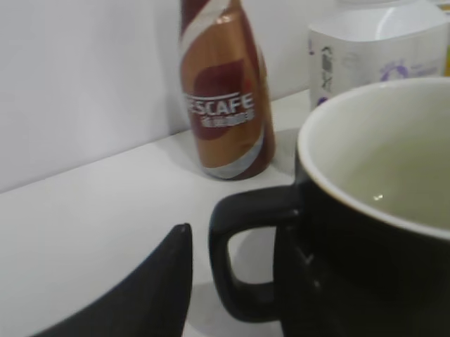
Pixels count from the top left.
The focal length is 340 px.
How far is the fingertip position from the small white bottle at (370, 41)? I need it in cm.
around 11.5 centimetres
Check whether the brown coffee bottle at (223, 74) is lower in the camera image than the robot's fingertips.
no
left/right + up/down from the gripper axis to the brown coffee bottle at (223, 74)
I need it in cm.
left 0.4 centimetres, up 4.9 centimetres
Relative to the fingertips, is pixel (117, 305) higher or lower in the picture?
lower
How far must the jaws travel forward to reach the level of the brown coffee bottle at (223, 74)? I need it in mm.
around 105 millimetres
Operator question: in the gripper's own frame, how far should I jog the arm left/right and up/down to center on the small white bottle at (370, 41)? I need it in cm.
right 6.3 centimetres, up 6.8 centimetres
